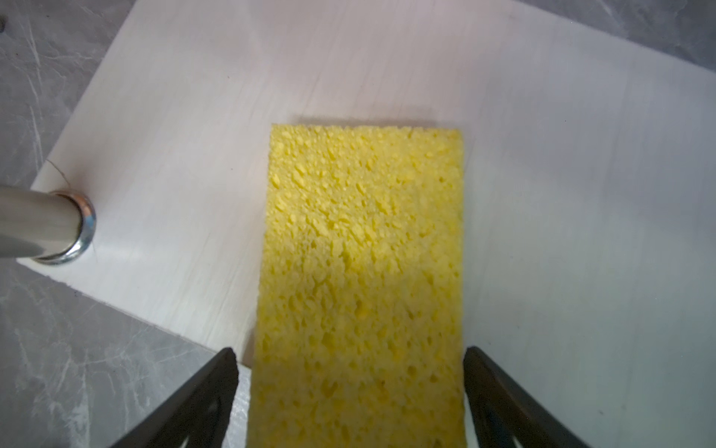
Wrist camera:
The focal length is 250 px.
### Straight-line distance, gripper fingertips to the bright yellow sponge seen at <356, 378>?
0.5 inches

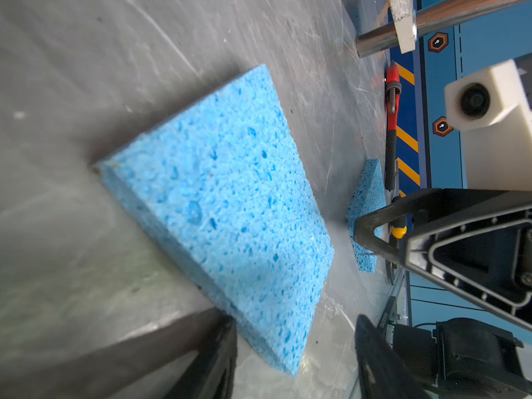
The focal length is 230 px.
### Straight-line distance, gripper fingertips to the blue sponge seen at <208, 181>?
2.6 inches

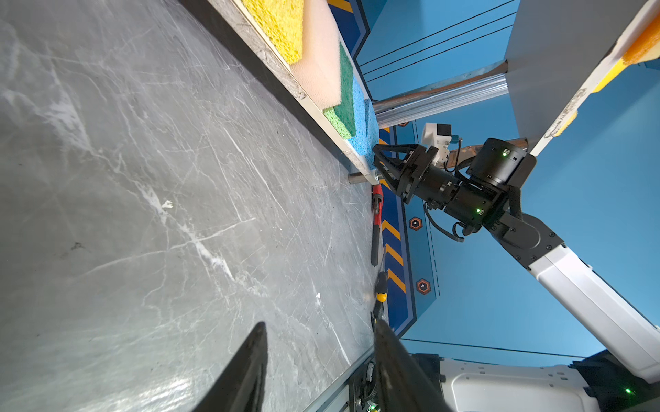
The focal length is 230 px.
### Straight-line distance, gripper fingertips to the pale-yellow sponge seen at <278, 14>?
8.4 inches

